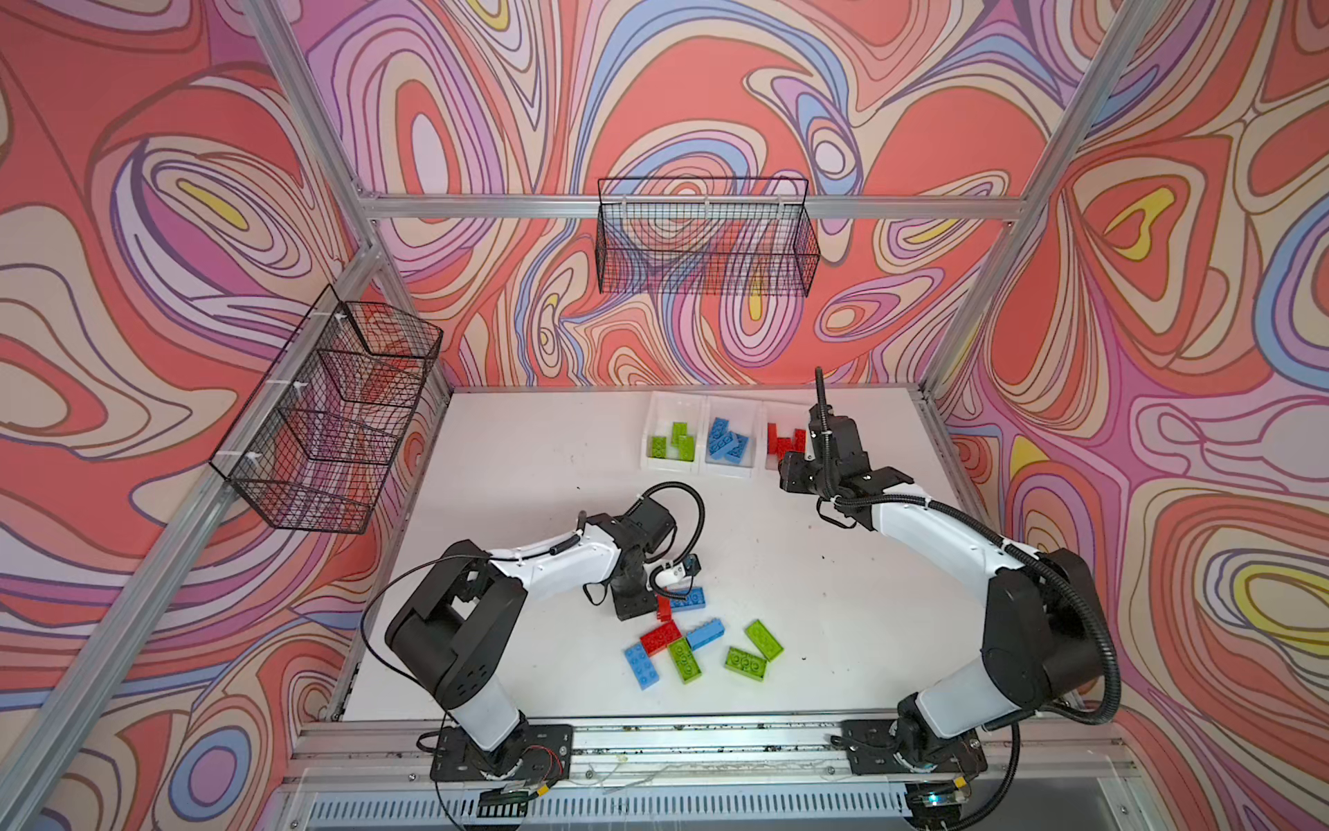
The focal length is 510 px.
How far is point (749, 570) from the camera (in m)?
0.94
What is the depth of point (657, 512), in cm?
74.6
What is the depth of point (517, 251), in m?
1.01
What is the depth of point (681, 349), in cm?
120.6
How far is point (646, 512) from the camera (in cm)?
74.5
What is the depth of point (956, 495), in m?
1.07
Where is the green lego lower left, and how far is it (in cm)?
(686, 445), 111.2 cm
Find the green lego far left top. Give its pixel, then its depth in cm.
(682, 440), 111.8 cm
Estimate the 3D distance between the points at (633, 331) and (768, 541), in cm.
55.6
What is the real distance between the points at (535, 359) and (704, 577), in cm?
65.6
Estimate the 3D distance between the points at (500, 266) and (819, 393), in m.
0.71
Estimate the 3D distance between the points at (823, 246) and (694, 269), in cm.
26.2
